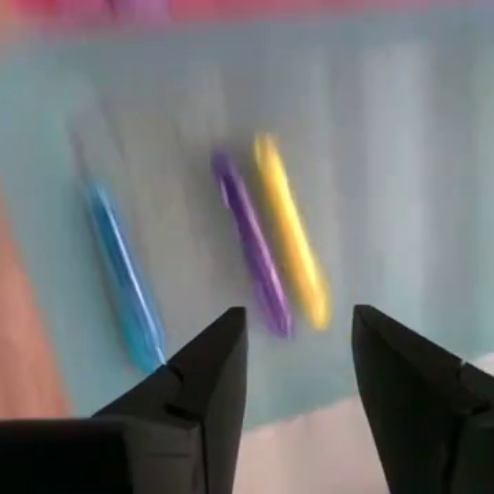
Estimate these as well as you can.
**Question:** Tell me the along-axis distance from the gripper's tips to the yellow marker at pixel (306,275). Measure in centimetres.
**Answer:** 8.6 cm.

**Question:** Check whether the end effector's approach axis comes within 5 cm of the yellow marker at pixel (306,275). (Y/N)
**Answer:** Y.

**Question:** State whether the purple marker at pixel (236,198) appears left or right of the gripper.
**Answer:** Left.

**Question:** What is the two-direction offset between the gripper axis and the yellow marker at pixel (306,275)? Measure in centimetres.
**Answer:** Right 0.9 cm and down 2.6 cm.

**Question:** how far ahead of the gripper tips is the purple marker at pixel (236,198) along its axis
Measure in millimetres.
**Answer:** 87 mm.

